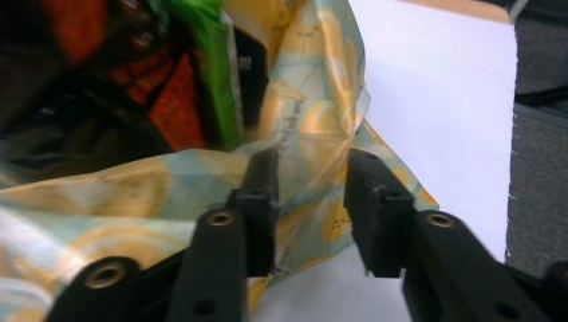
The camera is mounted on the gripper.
In terms of distance from the camera, does the spot at pixel (411, 160) exceed the green packet at (219, 74)? Answer yes or no. Yes
In terms of distance from the camera, does the spot at pixel (381, 287) exceed the spot at pixel (548, 61)? Answer yes or no. No
In terms of distance from the camera, does the spot at pixel (302, 158) exceed the spot at pixel (18, 110)? Answer yes or no. Yes
In terms of distance from the camera, does the spot at pixel (44, 126) exceed the spot at pixel (280, 24)? Answer yes or no. No
Can you measure the green packet at (219, 74) to the spot at pixel (44, 126), in cm? A rough figure will do. Say it as you would aloud. Six centimetres
